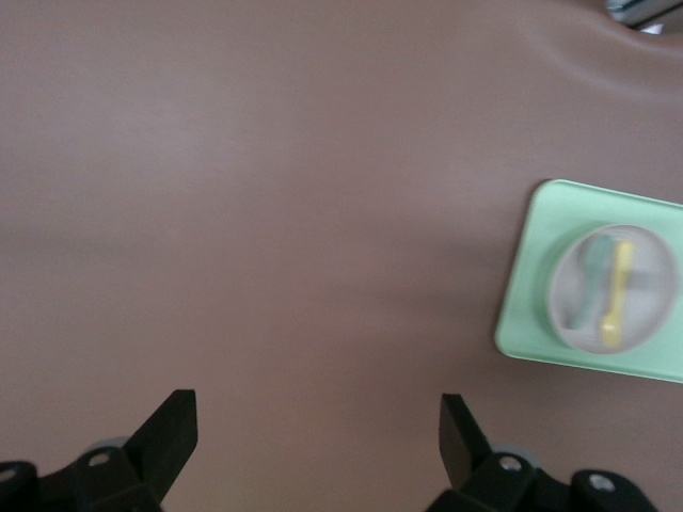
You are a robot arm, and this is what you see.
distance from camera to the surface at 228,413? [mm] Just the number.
601
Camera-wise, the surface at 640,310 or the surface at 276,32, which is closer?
surface at 276,32
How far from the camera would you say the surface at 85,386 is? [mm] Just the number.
575
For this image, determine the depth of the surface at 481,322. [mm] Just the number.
611
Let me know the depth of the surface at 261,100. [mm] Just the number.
526
